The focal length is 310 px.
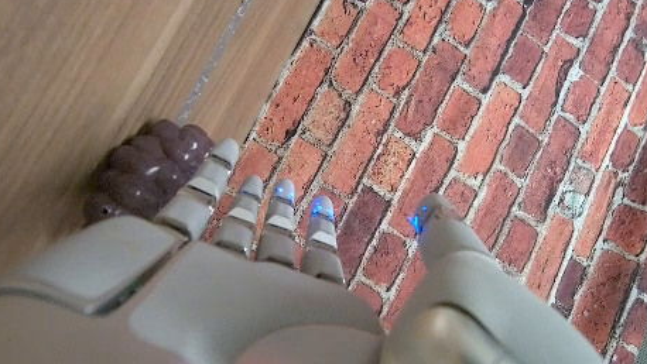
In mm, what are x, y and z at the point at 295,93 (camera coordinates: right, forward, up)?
(-50, 557, 144)

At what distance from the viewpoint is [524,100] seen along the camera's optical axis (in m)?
0.62

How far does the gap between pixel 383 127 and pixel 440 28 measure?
0.21 metres

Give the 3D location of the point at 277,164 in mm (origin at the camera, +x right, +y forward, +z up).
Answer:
(-81, 540, 28)

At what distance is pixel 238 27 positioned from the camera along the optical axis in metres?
0.30

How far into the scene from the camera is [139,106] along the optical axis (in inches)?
8.22

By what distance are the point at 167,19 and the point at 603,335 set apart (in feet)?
2.69

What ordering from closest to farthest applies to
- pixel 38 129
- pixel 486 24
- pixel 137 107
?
pixel 38 129 < pixel 137 107 < pixel 486 24

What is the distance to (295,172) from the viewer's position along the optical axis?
1.777 ft

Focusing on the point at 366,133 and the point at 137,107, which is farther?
the point at 366,133

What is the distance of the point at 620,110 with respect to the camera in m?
0.66

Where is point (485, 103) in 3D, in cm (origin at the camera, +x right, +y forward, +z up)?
(29.9, 60.4, 13.4)

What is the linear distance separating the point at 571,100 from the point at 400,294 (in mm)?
485

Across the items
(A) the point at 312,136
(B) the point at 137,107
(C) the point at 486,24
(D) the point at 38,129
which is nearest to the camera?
(D) the point at 38,129

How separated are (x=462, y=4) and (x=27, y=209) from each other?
0.70 metres

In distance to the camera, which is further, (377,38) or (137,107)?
(377,38)

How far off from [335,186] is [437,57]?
0.971ft

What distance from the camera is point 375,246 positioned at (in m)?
0.55

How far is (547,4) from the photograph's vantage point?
0.65 metres

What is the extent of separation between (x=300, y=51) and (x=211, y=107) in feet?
0.94

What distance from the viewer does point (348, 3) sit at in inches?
23.19

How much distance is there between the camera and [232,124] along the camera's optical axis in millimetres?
428

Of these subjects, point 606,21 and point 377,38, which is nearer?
point 377,38
